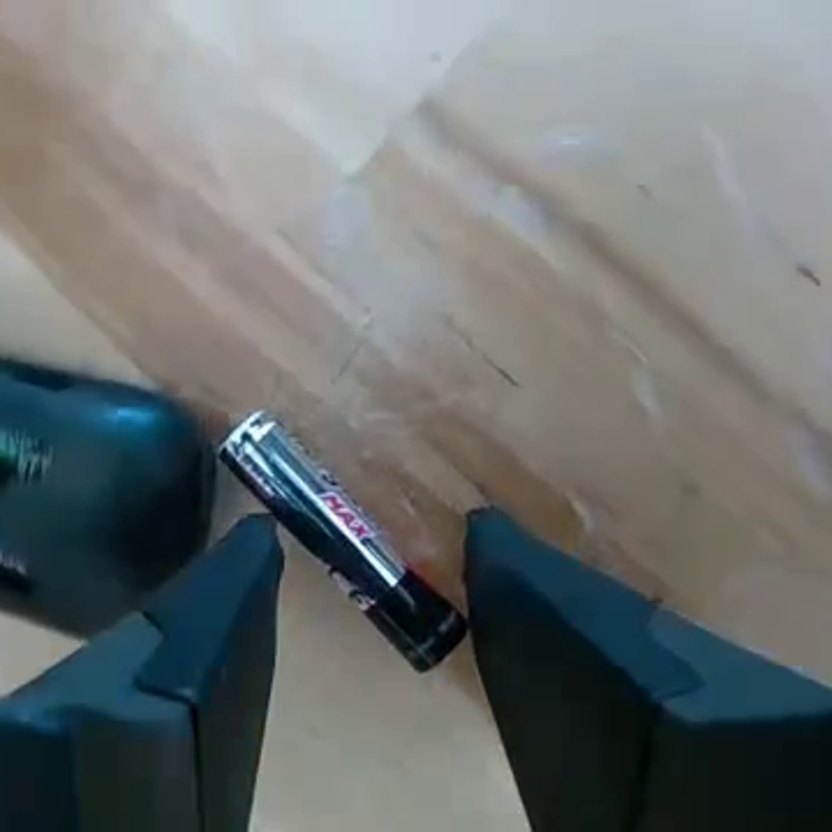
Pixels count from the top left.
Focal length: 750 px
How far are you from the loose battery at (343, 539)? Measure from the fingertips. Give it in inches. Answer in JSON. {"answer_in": 0.7}
